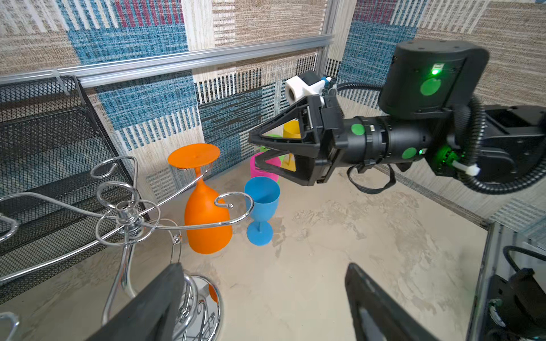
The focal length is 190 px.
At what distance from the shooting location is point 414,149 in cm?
21.4

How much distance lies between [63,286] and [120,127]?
36.3 centimetres

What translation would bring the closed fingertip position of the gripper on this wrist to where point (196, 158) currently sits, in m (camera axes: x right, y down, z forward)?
(-0.092, -0.060, 0.175)

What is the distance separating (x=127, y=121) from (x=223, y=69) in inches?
11.30

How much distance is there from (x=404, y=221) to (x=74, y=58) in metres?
0.899

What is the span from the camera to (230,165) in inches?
30.53

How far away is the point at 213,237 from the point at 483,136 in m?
0.362

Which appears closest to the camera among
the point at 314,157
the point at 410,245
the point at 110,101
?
the point at 314,157

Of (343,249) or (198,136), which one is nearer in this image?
(343,249)

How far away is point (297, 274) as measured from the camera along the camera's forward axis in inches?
18.49

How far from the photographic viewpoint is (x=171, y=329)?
8.1cm

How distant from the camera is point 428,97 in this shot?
184mm

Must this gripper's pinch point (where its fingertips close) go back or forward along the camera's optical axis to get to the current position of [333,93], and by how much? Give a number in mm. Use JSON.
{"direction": "forward", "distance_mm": 131}

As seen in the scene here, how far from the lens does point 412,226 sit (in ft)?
1.910

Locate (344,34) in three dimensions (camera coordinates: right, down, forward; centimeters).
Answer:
(31.2, -46.0, 71.9)

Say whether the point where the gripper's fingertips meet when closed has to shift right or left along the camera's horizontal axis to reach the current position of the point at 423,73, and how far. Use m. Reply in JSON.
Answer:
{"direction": "right", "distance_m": 0.149}

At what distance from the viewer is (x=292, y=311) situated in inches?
16.37

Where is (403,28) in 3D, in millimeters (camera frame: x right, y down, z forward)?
(435, -392, 586)

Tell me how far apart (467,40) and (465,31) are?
20 millimetres

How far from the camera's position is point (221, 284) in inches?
17.69

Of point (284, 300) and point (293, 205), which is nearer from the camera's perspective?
point (284, 300)

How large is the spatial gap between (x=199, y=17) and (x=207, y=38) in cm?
4.4

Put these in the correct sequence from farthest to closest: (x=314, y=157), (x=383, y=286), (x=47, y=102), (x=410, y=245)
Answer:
(x=410, y=245) → (x=383, y=286) → (x=47, y=102) → (x=314, y=157)

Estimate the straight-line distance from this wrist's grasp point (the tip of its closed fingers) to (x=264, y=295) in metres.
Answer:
0.411

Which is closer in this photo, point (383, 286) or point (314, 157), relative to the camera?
point (314, 157)

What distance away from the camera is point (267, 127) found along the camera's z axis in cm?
22.4

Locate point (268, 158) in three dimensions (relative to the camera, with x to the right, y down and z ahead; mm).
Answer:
(9, -9, 278)
